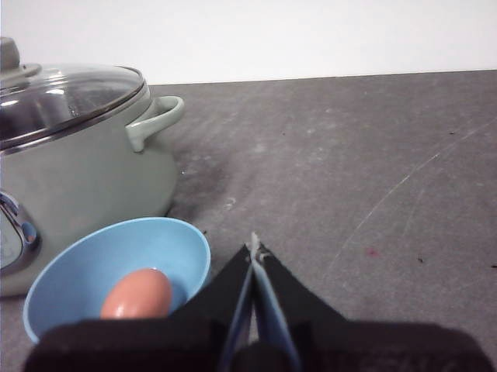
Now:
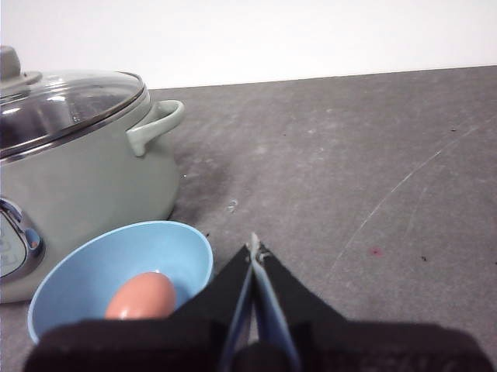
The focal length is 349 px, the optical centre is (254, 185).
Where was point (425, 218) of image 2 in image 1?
[422, 220]
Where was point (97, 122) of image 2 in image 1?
[96, 117]
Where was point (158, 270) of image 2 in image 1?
[155, 267]
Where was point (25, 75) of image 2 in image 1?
[24, 67]
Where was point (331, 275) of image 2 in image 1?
[328, 275]
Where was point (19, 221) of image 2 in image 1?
[16, 214]
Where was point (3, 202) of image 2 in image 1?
[1, 195]
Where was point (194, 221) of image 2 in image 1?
[192, 218]
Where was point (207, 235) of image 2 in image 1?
[205, 232]
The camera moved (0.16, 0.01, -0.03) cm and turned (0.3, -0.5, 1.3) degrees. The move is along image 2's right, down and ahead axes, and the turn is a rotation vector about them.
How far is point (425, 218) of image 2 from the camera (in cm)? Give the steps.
Same point in image 1: (422, 220)
Lens distortion: small
With the camera's turn undone = (422, 220) rotated by (-0.3, 0.5, -1.3) degrees = (427, 218)
Shift in x = 427 - 425 = 2 px, too small to triangulate
Depth ~ 32.1 cm
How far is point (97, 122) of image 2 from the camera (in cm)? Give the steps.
Same point in image 1: (96, 117)
Lens distortion: small
With the camera's turn undone = (96, 117) rotated by (-0.3, 0.5, -1.3) degrees = (98, 123)
Shift in x = 98 - 97 = 1 px, too small to triangulate
Depth ~ 27.0 cm
